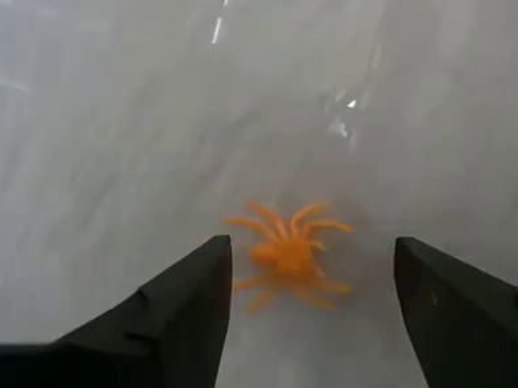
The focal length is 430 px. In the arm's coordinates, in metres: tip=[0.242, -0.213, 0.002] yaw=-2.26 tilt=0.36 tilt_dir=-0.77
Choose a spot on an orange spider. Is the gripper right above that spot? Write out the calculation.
Orange spider: pixel (289, 254)
Where the gripper would land: (313, 253)
Offset right in the image ≈ -0.006 m
Offset up in the image ≈ 0.000 m
Image right, in the arm's axes = (cos(yaw), sin(yaw)) = (cos(-2.26), sin(-2.26)) = (-0.636, -0.772)
Image up, in the arm's axes = (-sin(yaw), cos(yaw)) = (0.772, -0.636)
Move = offset right × image right + offset up × image up = -0.006 × (-0.636, -0.772) + 0.000 × (0.772, -0.636) = (0.004, 0.005) m
New position = tip + move = (0.242, -0.213) + (0.004, 0.005) = (0.246, -0.208) m
Length of the move = √(0.004² + 0.005²) = 0.006 m
Lined up (within 0.02 m)? 0.006 < 0.02, so yes
